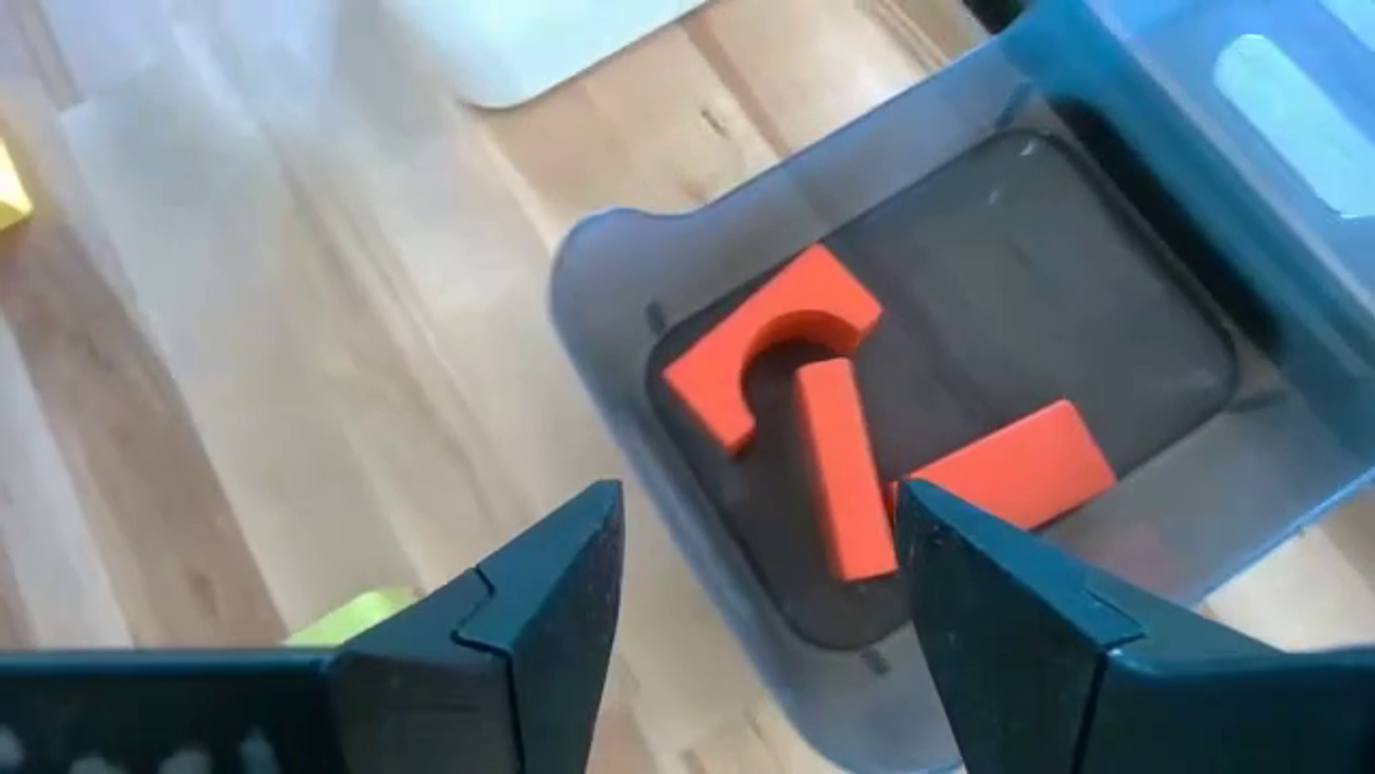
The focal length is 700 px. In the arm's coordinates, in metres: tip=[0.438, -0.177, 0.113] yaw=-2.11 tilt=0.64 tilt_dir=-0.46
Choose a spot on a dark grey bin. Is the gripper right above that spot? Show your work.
Dark grey bin: pixel (1118, 280)
Where the gripper would land: (755, 547)
Gap right in the image: about 0.125 m
Gap up in the image: about 0.087 m
Image right, in the arm's axes = (cos(yaw), sin(yaw)) = (cos(-2.11), sin(-2.11)) = (-0.513, -0.858)
Image up, in the arm's axes = (-sin(yaw), cos(yaw)) = (0.858, -0.513)
Move = gap right * image right + gap up * image up = 0.125 * (-0.513, -0.858) + 0.087 * (0.858, -0.513) = (0.011, -0.152) m
Goal = tip + move = (0.438, -0.177) + (0.011, -0.152) = (0.449, -0.329) m
Distance to move = sqrt(0.011^2 + (-0.152)^2) = 0.152 m
Lined up (within 0.02 m)? 0.152 >= 0.02, so no
